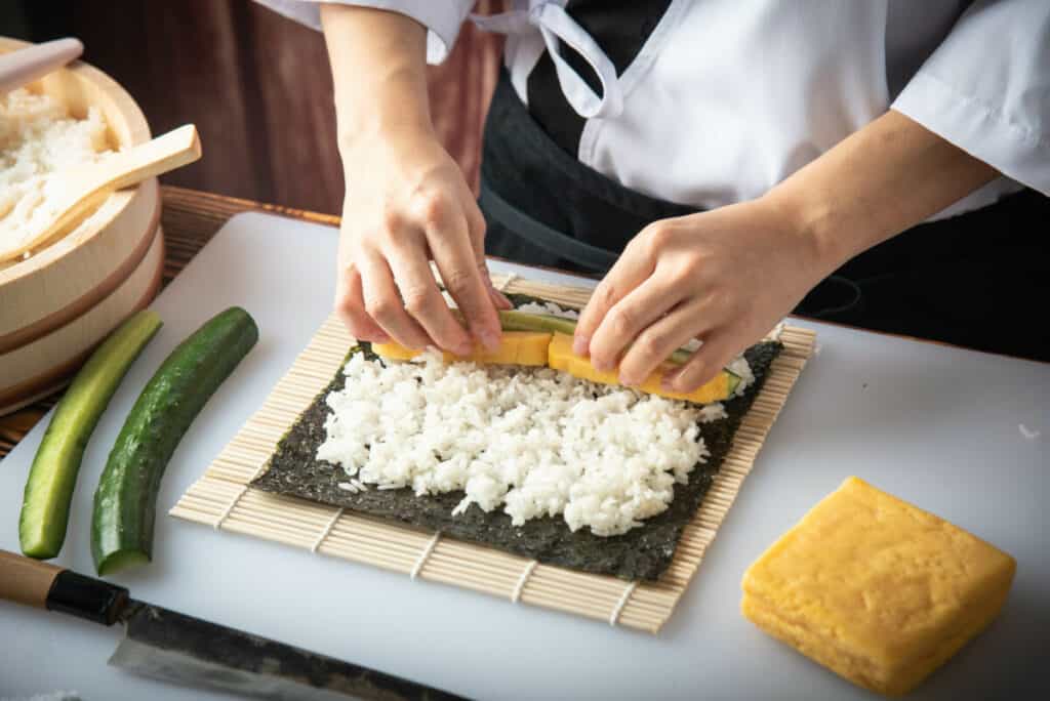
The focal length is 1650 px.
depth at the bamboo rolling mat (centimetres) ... 75.3
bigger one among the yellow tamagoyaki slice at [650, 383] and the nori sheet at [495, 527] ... nori sheet
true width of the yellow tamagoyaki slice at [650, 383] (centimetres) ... 1.6
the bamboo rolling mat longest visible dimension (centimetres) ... 25.5
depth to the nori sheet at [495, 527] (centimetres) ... 76.0
